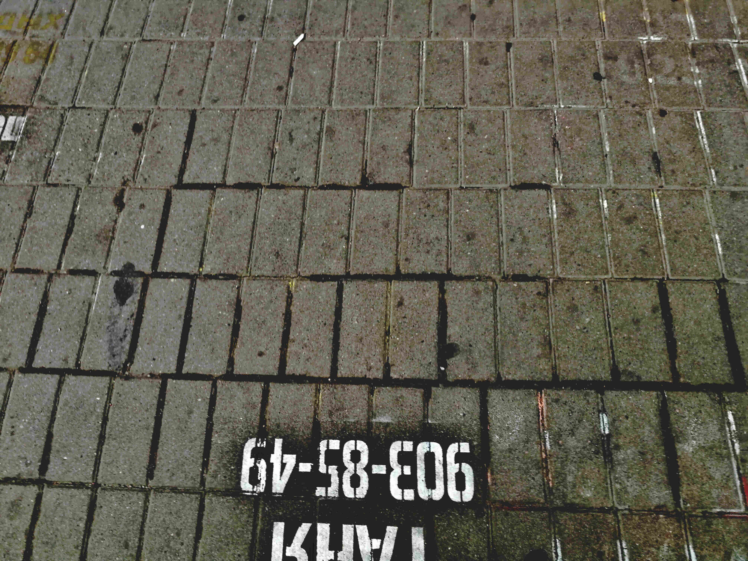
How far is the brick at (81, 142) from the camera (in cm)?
138.7
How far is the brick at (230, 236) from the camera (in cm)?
127.4
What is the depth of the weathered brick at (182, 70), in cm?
147.4
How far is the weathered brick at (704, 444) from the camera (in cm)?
101.9
